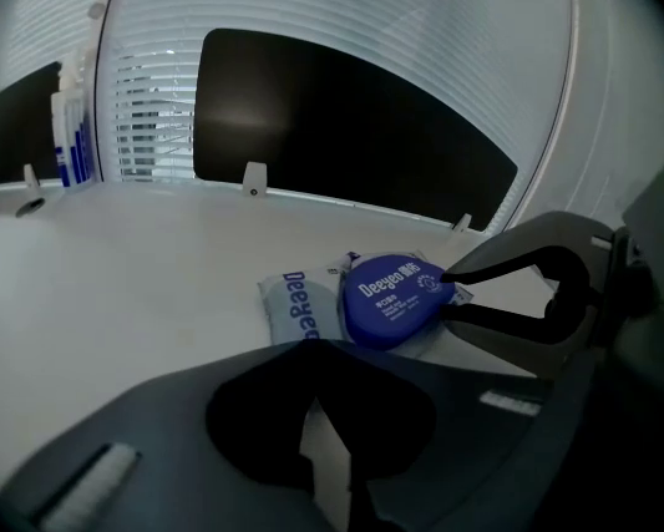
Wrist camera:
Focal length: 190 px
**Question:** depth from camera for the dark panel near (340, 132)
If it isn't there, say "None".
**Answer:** 261 millimeters.

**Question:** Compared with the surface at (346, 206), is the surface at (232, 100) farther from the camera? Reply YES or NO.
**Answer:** NO.

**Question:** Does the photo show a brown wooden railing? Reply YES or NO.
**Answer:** NO.

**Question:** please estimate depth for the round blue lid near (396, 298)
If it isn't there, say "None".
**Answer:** 140 millimeters.

